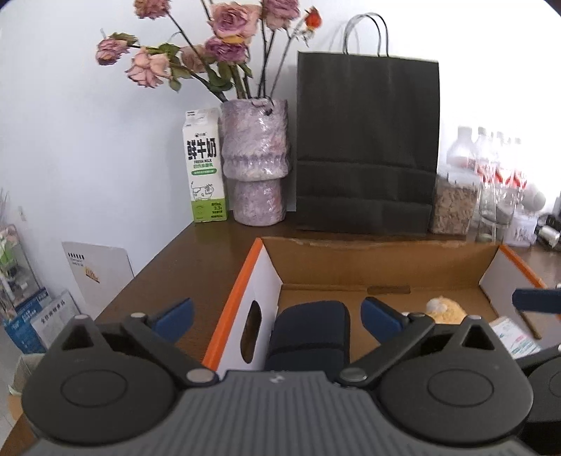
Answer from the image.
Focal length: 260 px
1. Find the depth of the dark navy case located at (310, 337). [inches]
That's 8.2 inches.
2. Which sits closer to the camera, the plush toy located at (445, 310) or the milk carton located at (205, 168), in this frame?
That's the plush toy.
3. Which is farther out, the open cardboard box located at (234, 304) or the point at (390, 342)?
The open cardboard box located at (234, 304), by depth.
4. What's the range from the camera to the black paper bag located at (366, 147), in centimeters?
Depth: 41.8 centimeters.
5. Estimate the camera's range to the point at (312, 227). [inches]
19.4 inches.
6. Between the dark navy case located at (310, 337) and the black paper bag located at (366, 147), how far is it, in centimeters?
Around 34.0 centimeters, point to point.
